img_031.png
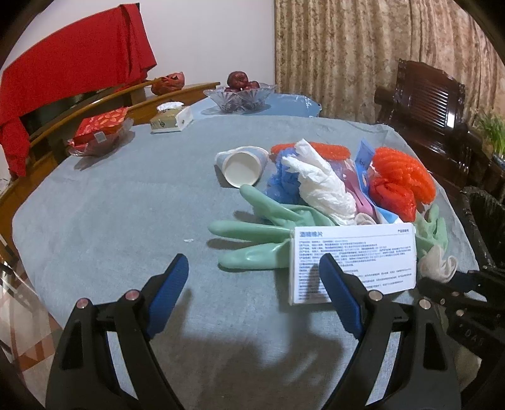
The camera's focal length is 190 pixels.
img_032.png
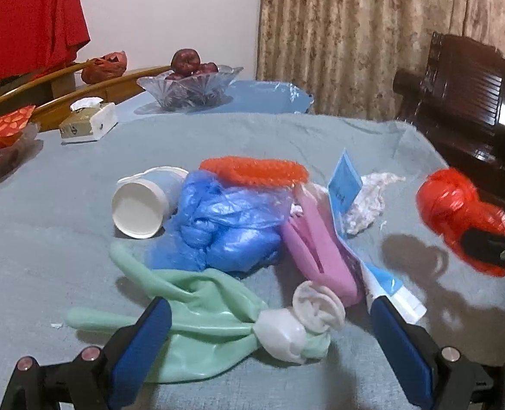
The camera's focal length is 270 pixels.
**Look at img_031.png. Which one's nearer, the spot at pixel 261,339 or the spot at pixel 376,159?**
The spot at pixel 261,339

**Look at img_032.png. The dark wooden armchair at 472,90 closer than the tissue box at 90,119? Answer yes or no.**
No

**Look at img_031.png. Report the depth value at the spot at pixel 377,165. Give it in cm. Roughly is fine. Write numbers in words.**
Twenty centimetres

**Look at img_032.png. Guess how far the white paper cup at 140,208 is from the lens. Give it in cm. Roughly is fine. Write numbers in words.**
Twenty-one centimetres

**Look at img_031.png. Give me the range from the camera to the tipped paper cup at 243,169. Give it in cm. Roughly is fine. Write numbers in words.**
Twenty-six centimetres

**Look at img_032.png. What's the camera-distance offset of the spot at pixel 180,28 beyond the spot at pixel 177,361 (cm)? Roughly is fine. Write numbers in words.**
One hundred fifty centimetres

